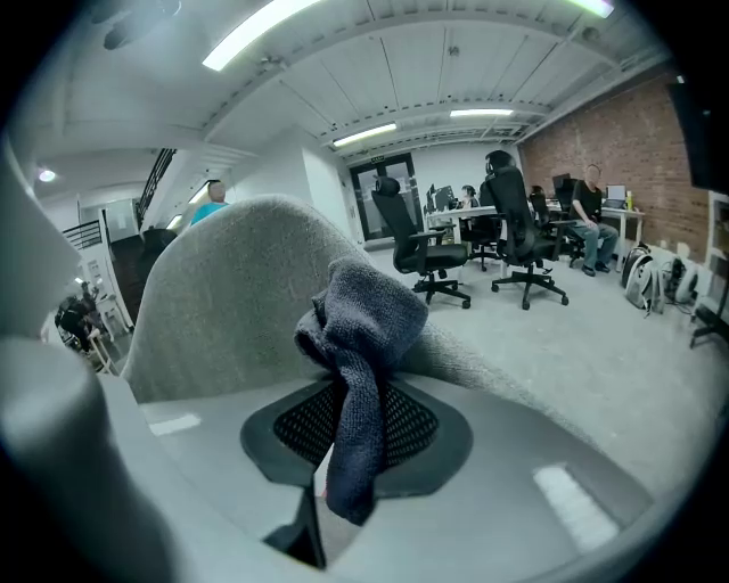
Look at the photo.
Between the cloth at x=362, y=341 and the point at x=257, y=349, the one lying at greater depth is the point at x=257, y=349.
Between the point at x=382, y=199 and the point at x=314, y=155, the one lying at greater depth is the point at x=314, y=155.
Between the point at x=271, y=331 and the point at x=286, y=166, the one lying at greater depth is the point at x=286, y=166.
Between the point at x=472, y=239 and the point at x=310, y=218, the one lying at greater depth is the point at x=472, y=239.
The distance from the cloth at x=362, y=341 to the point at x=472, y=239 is 231.3 cm.
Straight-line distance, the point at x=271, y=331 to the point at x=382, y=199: 126.7 cm.
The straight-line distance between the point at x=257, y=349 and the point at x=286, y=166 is 331.3 cm.
